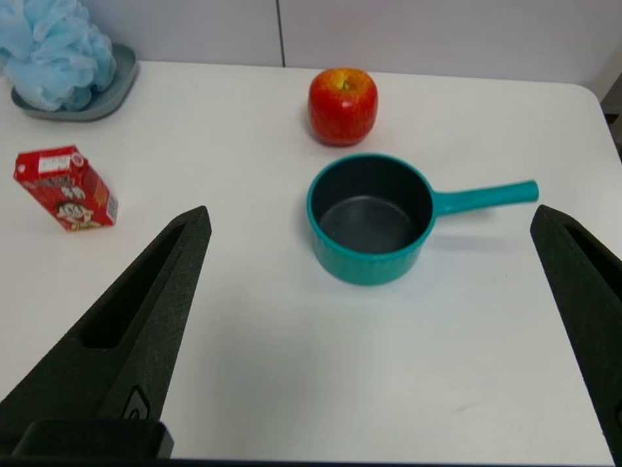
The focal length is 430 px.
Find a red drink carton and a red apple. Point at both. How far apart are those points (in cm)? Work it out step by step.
Red drink carton: pixel (67, 190), depth ≈ 37.4 cm
Red apple: pixel (342, 106), depth ≈ 44.1 cm
Difference in the image plane ≈ 26.4 cm
Depth difference = 44.1 − 37.4 = 6.7 cm
Straight-line distance = √(difference in the image plane² + depth difference²) = √(26.4² + 6.7²) = 27.2 cm
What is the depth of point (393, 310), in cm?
38.5
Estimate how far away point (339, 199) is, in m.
0.436
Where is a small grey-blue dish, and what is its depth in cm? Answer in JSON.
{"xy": [115, 92], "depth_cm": 51.3}
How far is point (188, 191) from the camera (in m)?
0.456
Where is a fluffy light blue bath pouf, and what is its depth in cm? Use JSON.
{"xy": [46, 55], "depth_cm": 43.6}
